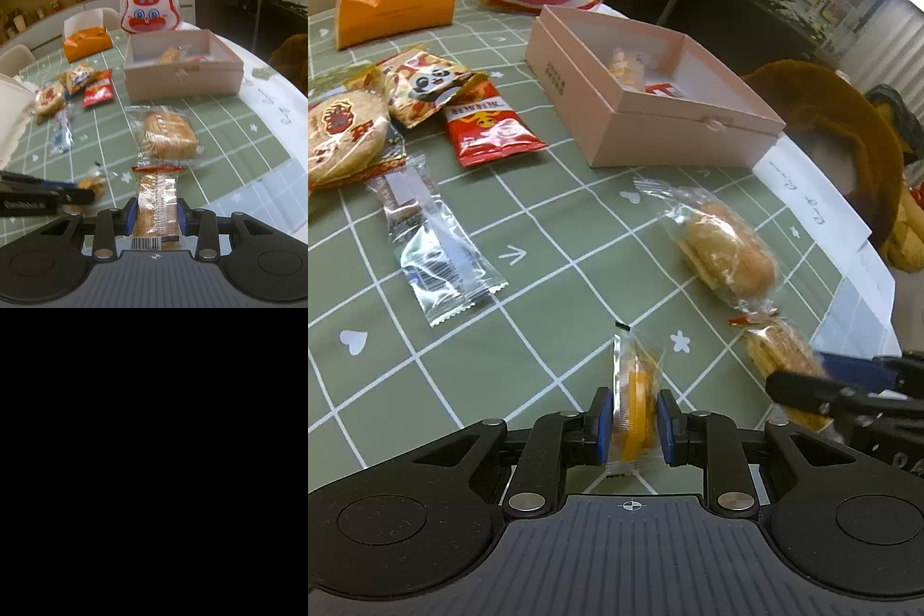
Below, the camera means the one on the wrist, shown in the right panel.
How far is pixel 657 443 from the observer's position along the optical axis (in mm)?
138

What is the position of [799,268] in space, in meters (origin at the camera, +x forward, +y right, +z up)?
(0.288, 0.164, 0.035)

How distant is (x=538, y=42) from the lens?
0.273 metres

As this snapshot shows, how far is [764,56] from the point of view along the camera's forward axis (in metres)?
1.515

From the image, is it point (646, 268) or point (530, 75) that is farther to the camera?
point (530, 75)

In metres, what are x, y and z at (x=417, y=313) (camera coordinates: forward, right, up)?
(0.157, -0.099, -0.003)

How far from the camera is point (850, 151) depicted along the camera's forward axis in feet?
1.884

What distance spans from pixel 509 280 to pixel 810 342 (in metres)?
0.224

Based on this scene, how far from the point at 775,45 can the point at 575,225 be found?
207.1 centimetres

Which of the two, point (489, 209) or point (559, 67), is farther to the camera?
point (559, 67)

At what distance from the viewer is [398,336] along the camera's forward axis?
0.488 feet

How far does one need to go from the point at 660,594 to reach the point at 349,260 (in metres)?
0.204

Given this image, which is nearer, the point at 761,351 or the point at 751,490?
the point at 751,490

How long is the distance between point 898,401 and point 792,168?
0.381 m

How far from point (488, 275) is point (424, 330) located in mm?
46

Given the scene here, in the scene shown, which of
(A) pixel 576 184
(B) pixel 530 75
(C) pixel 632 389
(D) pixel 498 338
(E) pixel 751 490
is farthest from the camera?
(B) pixel 530 75

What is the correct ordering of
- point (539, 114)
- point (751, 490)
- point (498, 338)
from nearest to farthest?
1. point (751, 490)
2. point (498, 338)
3. point (539, 114)

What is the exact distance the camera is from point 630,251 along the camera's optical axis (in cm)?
22.3

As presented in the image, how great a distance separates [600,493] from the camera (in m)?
0.148

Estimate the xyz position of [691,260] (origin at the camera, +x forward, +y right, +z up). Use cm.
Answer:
(22.3, 4.8, 3.0)

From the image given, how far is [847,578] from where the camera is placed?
0.109 ft

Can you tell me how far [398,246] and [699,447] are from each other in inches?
7.06

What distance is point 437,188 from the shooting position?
19.6cm
